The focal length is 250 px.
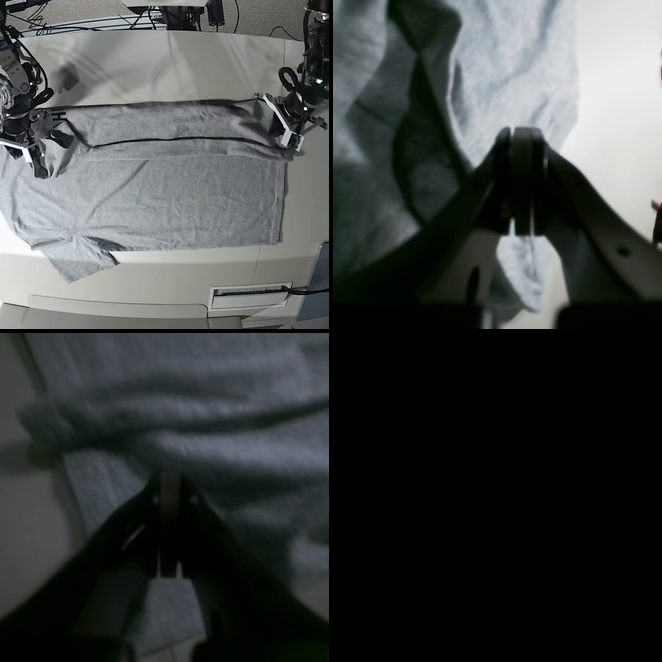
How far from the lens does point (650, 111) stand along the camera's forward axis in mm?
453

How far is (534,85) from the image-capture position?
0.210 m

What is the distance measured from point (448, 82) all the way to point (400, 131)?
4.0 cm

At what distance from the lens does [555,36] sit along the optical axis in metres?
0.233

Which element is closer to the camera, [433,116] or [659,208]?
[433,116]

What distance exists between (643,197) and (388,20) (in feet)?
1.484

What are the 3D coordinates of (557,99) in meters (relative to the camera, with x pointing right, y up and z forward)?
(0.057, 0.062, 0.233)

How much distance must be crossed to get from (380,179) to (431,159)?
27mm

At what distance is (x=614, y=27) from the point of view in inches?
13.08

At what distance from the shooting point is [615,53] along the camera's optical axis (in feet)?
1.097

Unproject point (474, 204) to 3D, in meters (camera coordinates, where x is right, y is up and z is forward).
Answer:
(-0.007, -0.012, 0.075)

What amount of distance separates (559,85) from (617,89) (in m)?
0.155

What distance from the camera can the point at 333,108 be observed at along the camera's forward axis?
117mm

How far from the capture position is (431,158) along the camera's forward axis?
14.7 cm

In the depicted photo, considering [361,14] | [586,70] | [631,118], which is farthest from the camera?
[631,118]

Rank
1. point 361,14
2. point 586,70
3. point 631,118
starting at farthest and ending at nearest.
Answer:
point 631,118
point 586,70
point 361,14

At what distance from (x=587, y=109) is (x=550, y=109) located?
0.250 ft

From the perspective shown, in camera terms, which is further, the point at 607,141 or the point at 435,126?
the point at 607,141

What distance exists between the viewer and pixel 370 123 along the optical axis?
12.8 centimetres

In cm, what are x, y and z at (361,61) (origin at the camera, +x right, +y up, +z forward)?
(-6.2, 4.7, 12.3)

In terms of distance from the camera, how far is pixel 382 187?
13.1 centimetres

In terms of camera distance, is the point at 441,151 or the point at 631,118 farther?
the point at 631,118

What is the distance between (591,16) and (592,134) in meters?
0.139
